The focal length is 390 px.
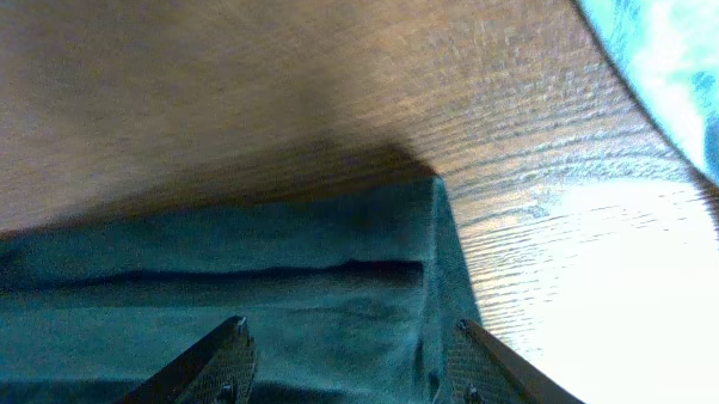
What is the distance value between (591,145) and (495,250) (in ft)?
0.144

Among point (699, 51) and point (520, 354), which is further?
point (520, 354)

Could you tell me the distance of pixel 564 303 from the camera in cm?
13.3

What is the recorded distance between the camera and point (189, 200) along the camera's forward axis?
5.82 inches

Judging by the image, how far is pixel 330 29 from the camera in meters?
0.122

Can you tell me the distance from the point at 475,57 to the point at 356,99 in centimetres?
3.9

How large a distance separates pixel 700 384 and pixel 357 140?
0.460 feet

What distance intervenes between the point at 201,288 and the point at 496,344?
0.107 meters

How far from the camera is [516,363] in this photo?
0.070 metres

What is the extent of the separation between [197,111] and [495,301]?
126 millimetres

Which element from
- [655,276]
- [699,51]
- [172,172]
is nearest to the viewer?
[699,51]

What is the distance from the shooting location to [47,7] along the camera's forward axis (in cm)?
13.7

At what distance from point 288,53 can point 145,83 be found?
0.057 m

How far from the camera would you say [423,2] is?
0.381 feet

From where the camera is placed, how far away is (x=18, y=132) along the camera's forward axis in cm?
15.4

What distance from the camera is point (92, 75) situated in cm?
14.1

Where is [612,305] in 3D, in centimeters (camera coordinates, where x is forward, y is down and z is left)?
(13.0, 3.4, -8.4)

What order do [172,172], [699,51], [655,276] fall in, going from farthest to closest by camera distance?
[172,172] → [655,276] → [699,51]

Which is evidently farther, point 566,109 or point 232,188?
point 232,188

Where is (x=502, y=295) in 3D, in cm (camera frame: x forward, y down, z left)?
(13.6, 3.3, -5.0)

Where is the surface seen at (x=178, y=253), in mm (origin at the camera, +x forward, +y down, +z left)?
(143, 19, 68)

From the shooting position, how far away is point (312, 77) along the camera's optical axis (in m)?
0.127

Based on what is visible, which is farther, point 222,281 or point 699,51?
point 222,281
